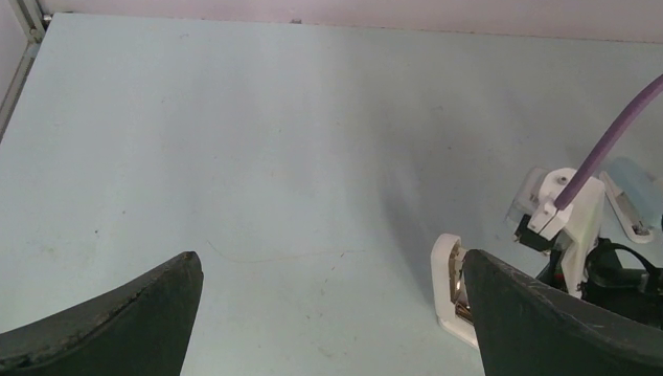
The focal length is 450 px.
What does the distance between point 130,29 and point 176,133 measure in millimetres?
210

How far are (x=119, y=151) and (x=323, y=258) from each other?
26.2 cm

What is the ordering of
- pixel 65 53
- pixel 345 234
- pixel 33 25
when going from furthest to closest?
pixel 33 25 > pixel 65 53 > pixel 345 234

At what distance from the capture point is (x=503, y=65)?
693 mm

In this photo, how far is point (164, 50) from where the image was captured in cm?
62.1

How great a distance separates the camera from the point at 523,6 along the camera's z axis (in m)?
0.717

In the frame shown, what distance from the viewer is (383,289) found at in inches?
17.63

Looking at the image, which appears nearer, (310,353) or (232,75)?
(310,353)

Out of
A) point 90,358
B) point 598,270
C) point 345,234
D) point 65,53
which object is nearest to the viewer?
point 90,358

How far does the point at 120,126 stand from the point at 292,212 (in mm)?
232

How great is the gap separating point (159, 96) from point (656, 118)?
0.706 m

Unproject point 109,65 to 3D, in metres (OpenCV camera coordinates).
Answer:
(-0.289, -0.158, 0.592)

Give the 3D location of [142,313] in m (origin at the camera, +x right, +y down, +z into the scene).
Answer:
(-0.043, 0.029, 0.102)

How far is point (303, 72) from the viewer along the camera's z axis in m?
0.627

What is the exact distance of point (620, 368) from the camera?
0.065 meters

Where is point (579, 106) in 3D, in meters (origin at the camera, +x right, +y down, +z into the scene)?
(0.365, -0.120, 0.655)

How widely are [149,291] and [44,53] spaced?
61.9cm

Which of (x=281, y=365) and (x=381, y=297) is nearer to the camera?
(x=281, y=365)

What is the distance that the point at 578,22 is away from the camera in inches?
29.61

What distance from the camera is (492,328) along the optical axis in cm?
12.0

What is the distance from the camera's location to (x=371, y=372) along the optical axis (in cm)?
39.9

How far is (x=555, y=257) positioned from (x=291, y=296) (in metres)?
0.244

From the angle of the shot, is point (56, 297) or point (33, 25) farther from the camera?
point (33, 25)
